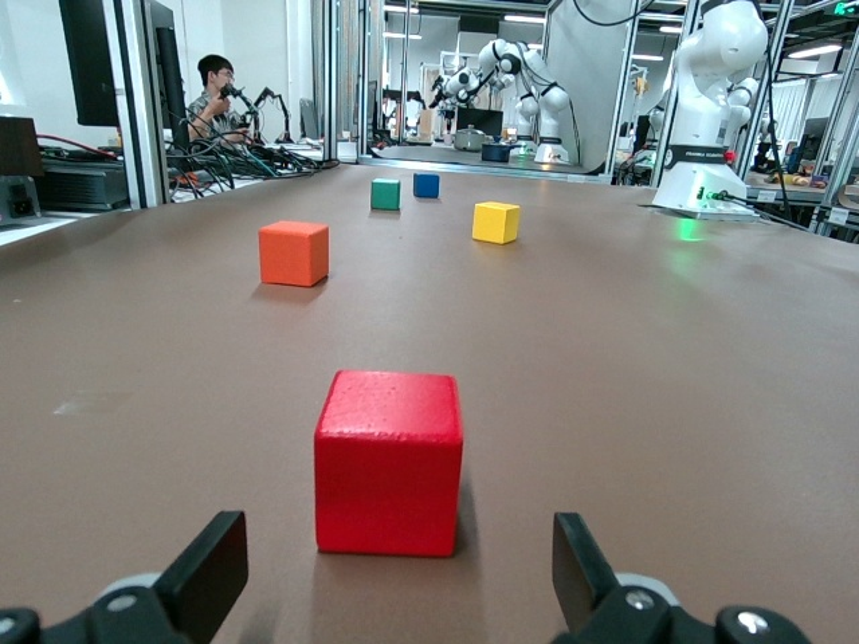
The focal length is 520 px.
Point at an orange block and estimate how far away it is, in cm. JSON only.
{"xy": [295, 254], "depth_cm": 46.1}
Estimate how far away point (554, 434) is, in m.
0.27
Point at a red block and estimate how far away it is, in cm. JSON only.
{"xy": [389, 463], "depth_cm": 17.0}
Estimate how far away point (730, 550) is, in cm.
19.4
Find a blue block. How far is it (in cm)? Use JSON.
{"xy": [428, 184], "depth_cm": 115.5}
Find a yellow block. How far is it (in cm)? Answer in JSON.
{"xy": [494, 223], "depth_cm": 71.6}
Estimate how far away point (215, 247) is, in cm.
58.5
